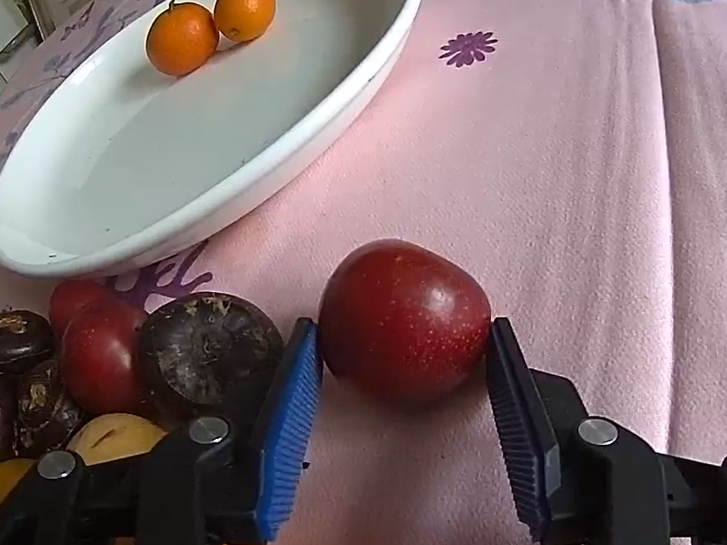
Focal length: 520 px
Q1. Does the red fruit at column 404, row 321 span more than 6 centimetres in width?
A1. no

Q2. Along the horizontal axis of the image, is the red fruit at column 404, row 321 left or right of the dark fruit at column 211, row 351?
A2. right

